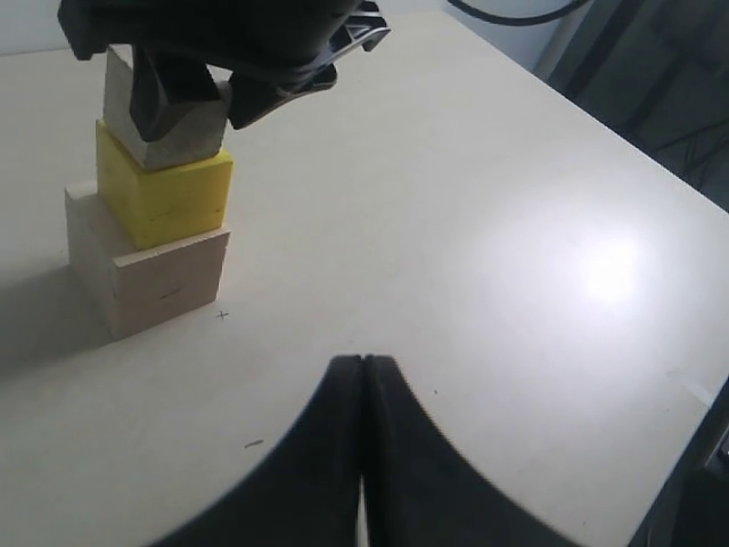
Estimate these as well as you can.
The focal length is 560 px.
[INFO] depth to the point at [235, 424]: 37.9 cm
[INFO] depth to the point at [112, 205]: 36.1 cm
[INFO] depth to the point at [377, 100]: 73.4 cm
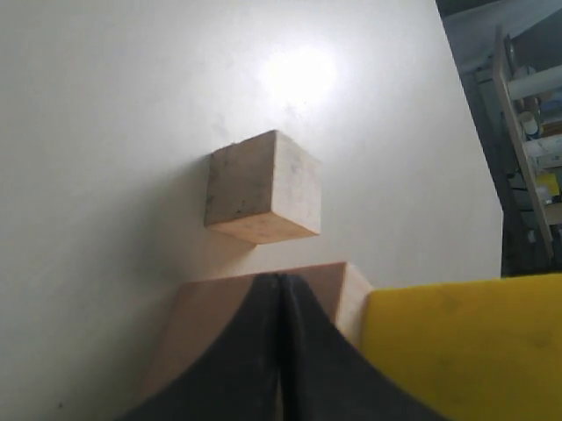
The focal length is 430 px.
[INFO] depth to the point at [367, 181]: 35.5 cm
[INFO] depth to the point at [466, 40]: 198.3 cm
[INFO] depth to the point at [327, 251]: 28.1 cm
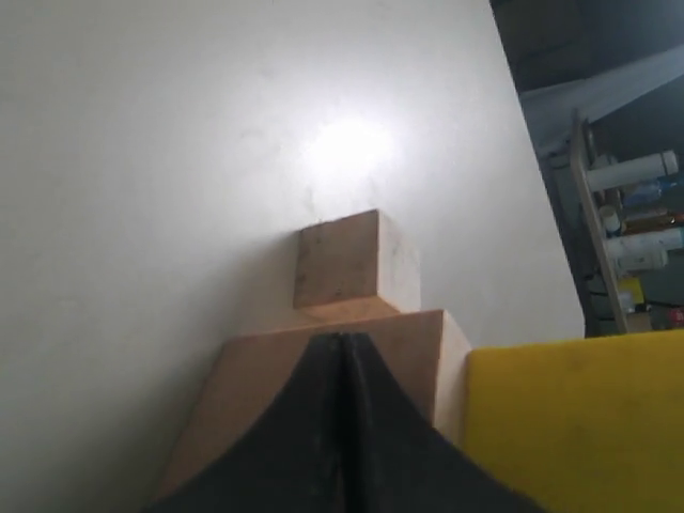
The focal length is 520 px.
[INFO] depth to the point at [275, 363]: 15.6 cm
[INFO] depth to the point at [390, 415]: 8.2 cm
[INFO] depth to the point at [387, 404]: 8.6 cm
